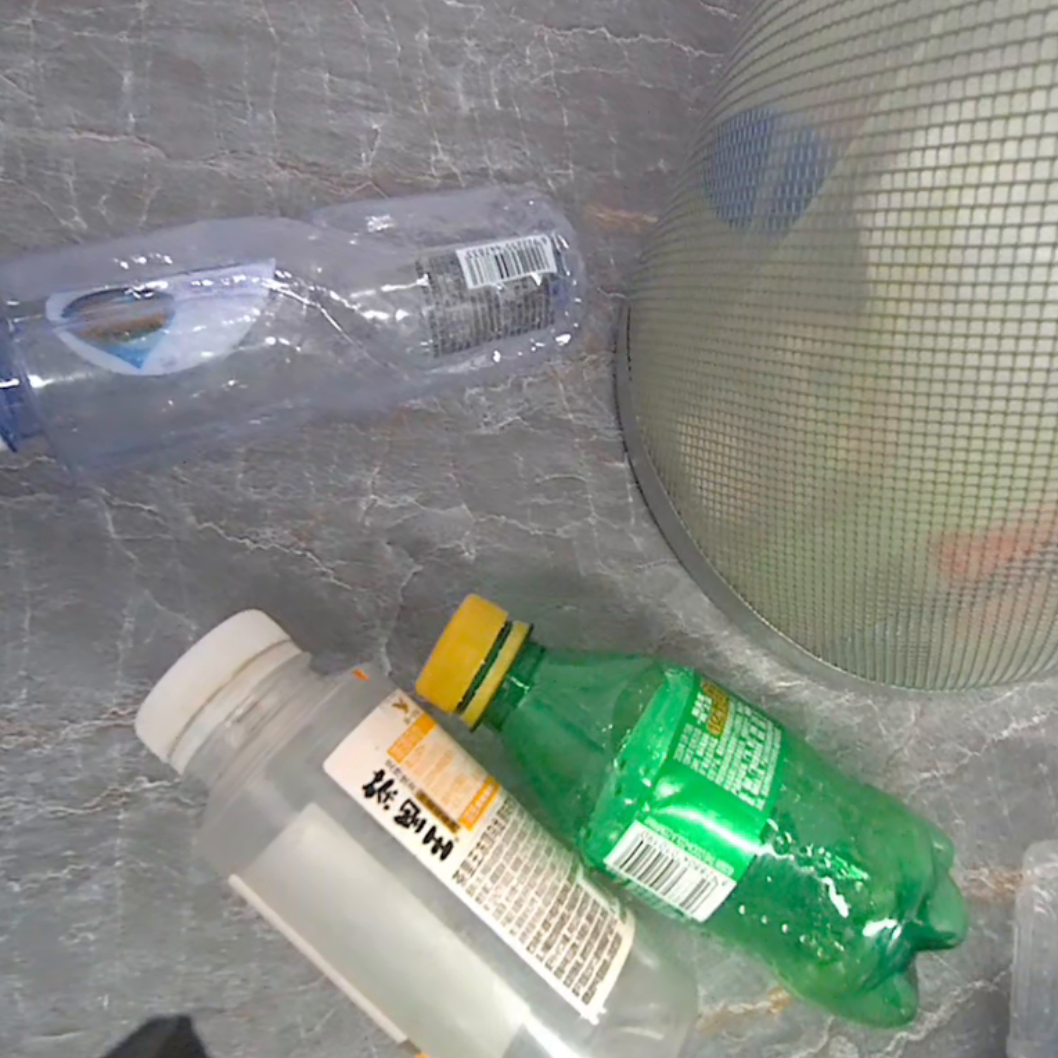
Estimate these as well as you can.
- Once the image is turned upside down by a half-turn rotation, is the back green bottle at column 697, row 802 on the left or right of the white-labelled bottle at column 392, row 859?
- Left.
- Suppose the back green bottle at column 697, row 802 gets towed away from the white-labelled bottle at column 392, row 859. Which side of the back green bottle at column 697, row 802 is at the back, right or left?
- Left.
